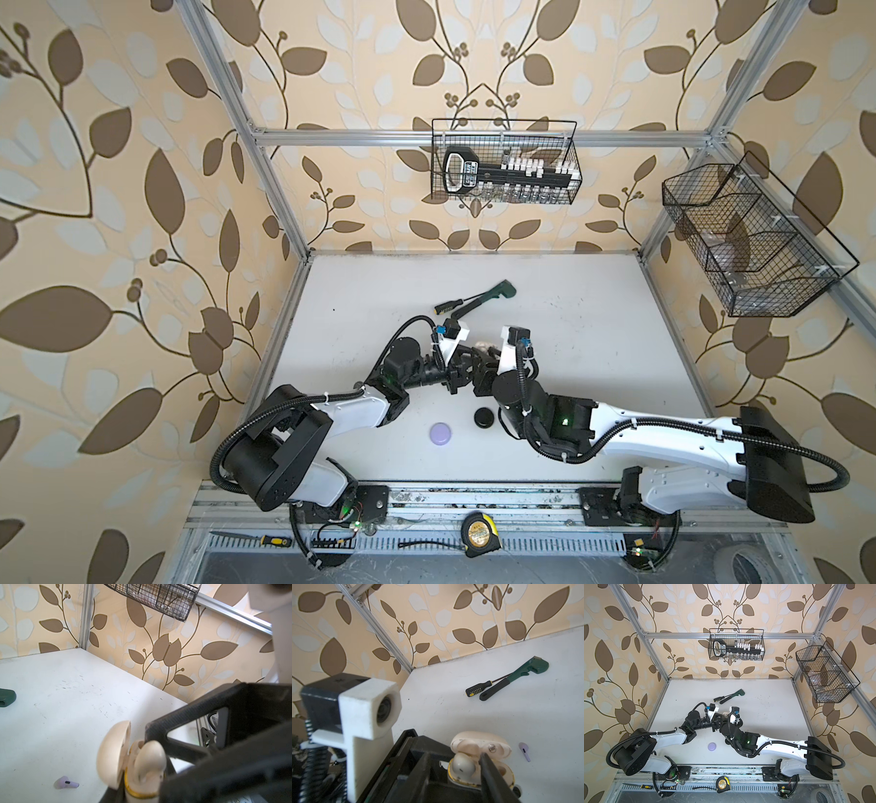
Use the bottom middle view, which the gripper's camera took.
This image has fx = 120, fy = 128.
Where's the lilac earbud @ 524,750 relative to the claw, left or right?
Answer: I'd say right.
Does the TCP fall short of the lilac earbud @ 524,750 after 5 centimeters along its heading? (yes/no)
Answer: yes
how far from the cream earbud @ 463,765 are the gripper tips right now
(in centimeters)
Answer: My estimate: 0.9 centimeters.
